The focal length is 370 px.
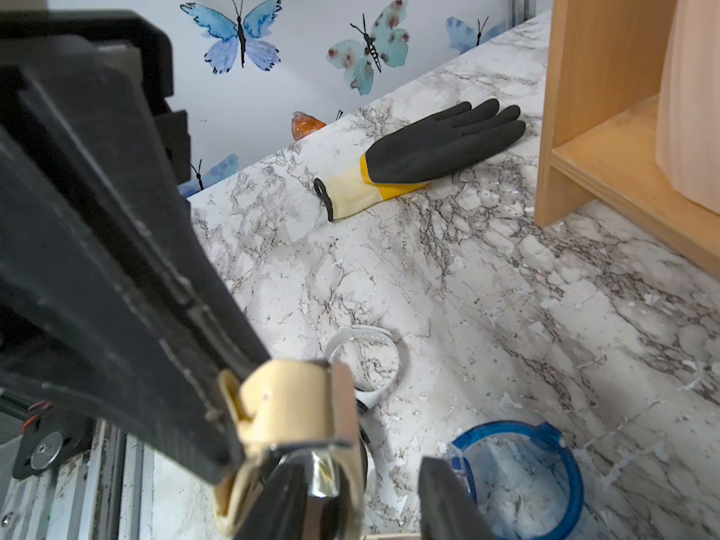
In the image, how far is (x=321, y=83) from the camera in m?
0.624

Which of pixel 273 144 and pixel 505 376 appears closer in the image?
pixel 505 376

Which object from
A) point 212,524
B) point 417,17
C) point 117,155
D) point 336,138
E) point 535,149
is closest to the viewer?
point 117,155

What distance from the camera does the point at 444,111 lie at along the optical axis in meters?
0.468

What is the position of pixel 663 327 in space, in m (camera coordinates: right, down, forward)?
(0.208, 0.037, 0.260)

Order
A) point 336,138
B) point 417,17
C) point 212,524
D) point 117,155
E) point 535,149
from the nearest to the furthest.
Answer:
point 117,155, point 212,524, point 535,149, point 336,138, point 417,17

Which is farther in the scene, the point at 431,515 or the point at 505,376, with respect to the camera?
the point at 505,376

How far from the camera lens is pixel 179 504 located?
10.91 inches

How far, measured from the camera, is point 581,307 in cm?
28.4

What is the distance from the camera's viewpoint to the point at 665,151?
0.727ft

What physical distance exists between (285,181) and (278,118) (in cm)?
17.2

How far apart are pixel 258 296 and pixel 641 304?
1.093 ft

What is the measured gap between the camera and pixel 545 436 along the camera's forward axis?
0.221 metres

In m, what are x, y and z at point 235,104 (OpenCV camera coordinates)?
(-0.202, -0.249, 0.594)

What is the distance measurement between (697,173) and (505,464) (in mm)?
188

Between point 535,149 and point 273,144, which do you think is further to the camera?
point 273,144

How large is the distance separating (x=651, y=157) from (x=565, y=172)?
50 mm

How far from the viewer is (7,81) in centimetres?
6.1

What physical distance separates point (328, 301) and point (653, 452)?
0.256 m

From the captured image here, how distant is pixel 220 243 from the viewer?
47.3cm

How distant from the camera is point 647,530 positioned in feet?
0.651

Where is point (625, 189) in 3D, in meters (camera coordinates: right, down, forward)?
(0.169, -0.048, 0.242)

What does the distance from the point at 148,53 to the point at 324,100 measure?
0.589 m
